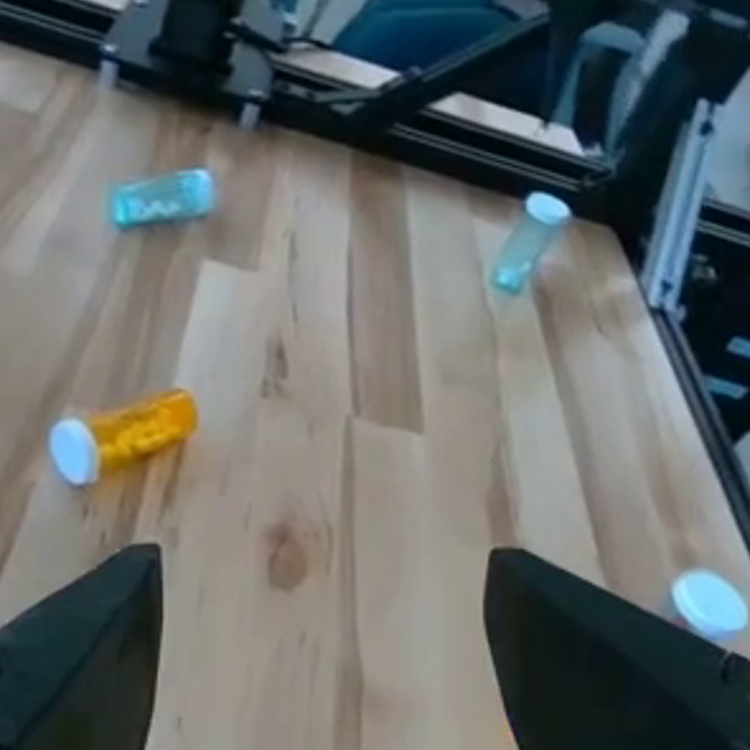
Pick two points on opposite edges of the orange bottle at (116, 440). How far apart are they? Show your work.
Actual span ≈ 6.6 cm
Opposite edges: (53, 457), (196, 420)
Span in the image = √((196 - 53)² + (457 - 420)²) = 148 px
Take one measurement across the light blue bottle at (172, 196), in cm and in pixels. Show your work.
Actual span ≈ 6.4 cm
Opposite edges: (113, 206), (214, 190)
Span in the image = √((214 - 113)² + (206 - 190)²) = 102 px
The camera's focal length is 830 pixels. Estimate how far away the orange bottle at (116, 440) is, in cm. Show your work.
Depth = focal length × actual span / span in the image = 830 × 6.6 / 148 = 37.0 cm
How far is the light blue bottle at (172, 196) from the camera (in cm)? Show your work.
Depth = focal length × actual span / span in the image = 830 × 6.4 / 102 = 52.1 cm
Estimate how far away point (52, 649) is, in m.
0.074
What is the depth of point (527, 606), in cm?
9.3
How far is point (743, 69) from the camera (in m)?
0.587
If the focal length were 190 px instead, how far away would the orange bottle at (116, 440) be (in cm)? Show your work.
Depth = focal length × actual span / span in the image = 190 × 6.6 / 148 = 8.5 cm
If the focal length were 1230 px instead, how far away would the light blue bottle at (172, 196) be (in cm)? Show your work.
Depth = focal length × actual span / span in the image = 1230 × 6.4 / 102 = 77.2 cm
